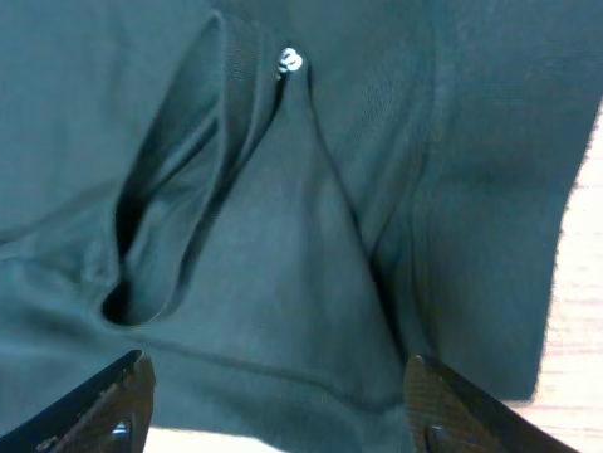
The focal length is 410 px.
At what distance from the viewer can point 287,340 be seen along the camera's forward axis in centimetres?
17.3

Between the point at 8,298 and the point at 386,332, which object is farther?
the point at 8,298

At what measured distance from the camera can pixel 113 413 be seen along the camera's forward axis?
0.240 feet

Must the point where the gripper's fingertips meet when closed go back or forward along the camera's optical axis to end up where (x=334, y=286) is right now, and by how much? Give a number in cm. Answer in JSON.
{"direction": "forward", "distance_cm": 7.5}

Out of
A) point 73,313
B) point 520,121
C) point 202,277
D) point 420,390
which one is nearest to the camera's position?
point 420,390

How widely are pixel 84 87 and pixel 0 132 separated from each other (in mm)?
56

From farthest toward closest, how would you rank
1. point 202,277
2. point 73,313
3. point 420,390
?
point 73,313
point 202,277
point 420,390

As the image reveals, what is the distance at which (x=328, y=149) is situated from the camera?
16.7cm

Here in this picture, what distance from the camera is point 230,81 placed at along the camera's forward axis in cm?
15.9

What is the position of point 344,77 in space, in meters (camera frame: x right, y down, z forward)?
(0.017, -0.060, 0.164)

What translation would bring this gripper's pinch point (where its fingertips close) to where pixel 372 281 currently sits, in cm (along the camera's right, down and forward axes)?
(3.5, -1.2, 7.8)

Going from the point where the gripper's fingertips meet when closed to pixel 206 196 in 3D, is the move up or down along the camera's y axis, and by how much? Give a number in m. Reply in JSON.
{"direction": "up", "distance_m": 0.047}

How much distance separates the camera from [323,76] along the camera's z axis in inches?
6.58

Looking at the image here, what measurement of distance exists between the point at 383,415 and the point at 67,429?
0.469ft

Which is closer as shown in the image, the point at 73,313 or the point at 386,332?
the point at 386,332

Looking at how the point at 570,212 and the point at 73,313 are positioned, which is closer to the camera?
the point at 570,212

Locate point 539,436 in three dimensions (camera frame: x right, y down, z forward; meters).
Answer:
(0.034, 0.030, 0.060)

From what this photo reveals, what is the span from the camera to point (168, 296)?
183 mm

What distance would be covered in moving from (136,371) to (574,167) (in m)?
0.163

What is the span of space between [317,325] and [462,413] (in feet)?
0.346

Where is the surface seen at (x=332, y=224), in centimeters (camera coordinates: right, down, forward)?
(1.2, -0.1, 16.8)

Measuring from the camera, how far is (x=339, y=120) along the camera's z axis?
16.5cm

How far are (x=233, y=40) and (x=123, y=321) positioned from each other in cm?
13.8

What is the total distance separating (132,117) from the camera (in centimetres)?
18.9

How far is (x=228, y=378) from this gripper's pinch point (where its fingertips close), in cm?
10.0

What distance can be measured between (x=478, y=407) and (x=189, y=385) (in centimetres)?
15.3

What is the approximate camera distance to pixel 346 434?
0.177 metres
